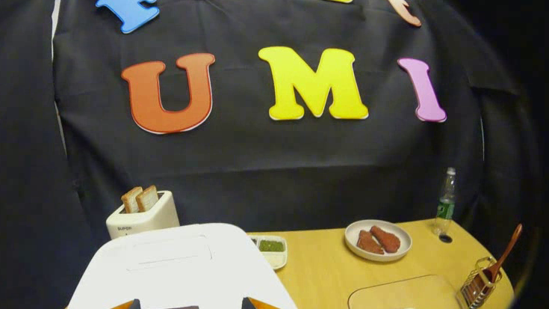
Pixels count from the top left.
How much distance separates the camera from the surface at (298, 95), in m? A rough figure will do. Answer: About 0.75 m.
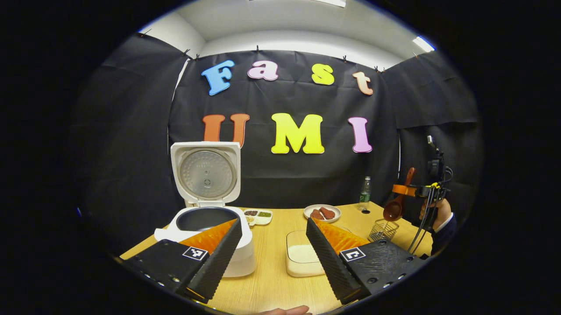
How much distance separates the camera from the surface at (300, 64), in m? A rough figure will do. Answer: About 0.82 m.
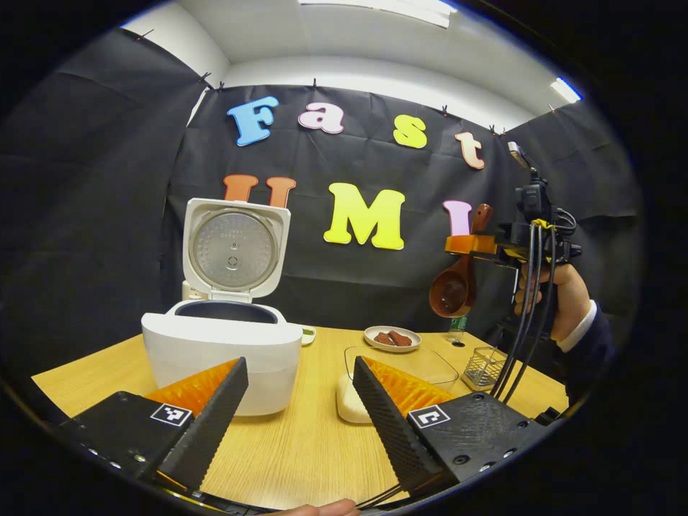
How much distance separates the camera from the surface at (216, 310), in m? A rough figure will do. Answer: About 0.42 m.
